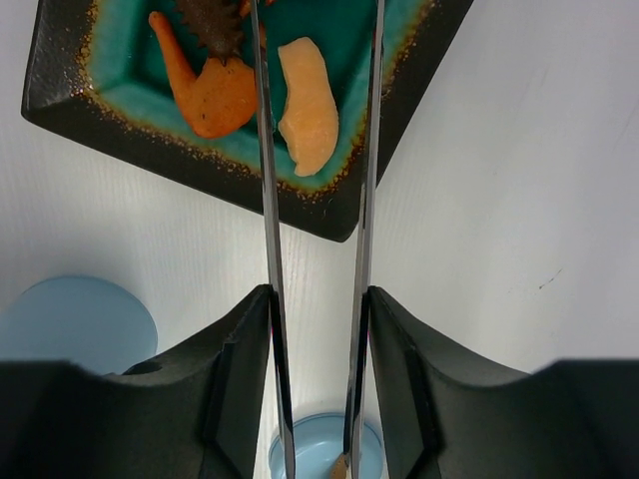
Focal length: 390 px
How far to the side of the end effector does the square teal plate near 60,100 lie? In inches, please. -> 5.7 inches left
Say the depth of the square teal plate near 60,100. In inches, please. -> 8.5 inches
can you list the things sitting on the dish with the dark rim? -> there's a brown spiky thing, an orange rounded piece with a long stem-like end, and a pale orange chunk.
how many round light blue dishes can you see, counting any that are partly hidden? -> two of them
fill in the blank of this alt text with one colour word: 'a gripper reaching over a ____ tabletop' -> white
